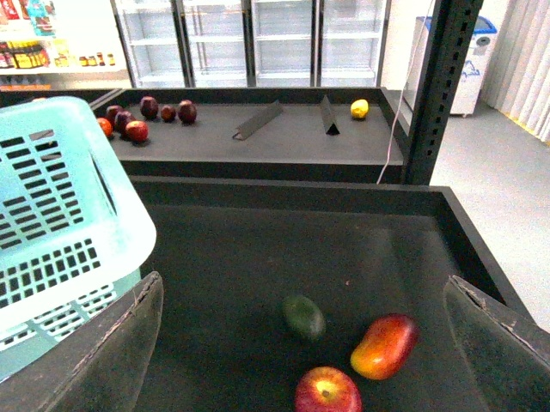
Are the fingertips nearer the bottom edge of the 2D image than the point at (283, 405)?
No.
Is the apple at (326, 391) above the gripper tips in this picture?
No.
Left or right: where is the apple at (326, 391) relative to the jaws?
That's right.
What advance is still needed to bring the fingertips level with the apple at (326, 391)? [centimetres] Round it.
About 17 centimetres.
